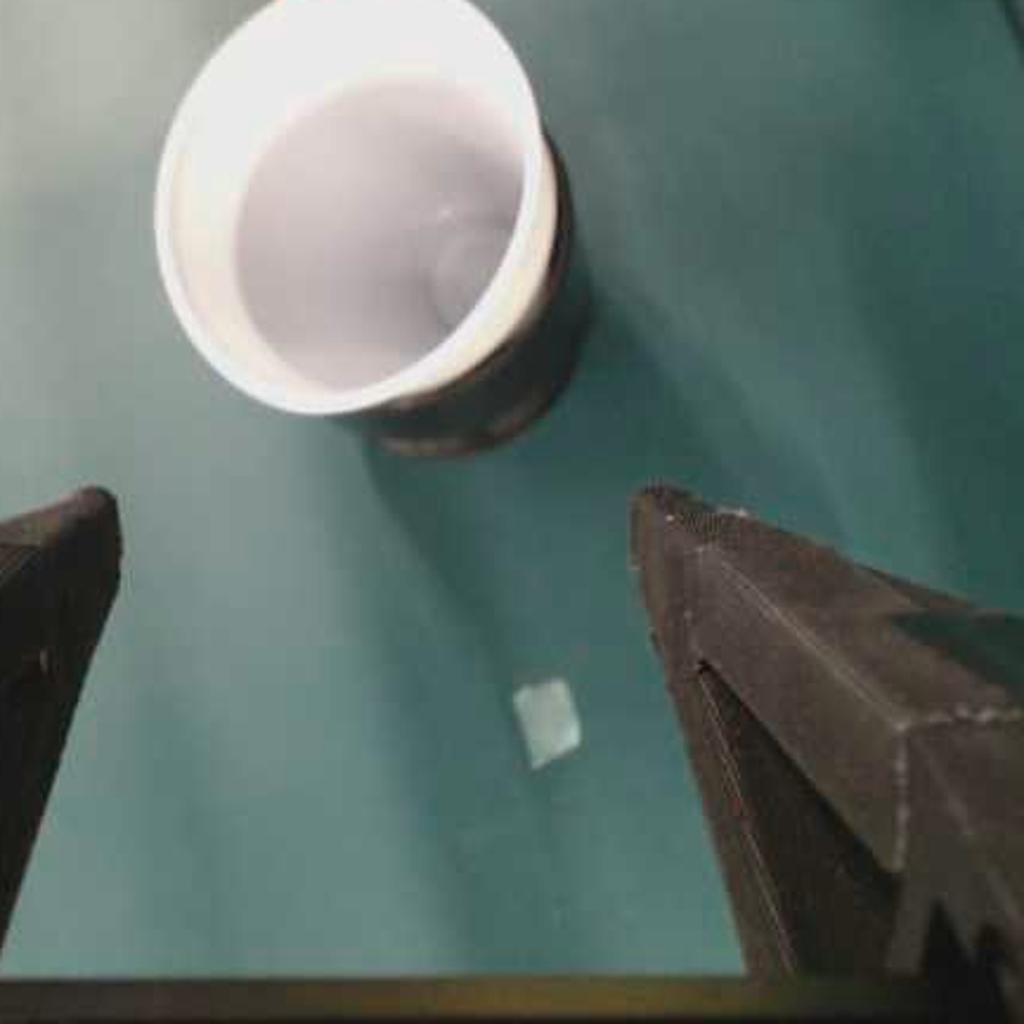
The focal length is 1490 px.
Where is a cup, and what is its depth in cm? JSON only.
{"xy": [353, 183], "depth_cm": 32.3}
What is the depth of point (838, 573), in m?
0.09
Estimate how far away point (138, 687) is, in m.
0.36
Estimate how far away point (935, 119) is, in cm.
34.8
